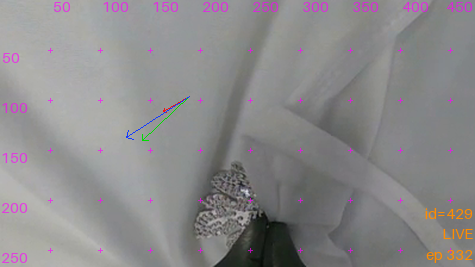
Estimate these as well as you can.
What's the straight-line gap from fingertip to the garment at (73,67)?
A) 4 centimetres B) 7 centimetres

B

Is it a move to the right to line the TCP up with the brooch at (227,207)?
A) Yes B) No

B

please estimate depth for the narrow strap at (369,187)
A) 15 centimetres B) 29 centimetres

A

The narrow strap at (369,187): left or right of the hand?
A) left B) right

B

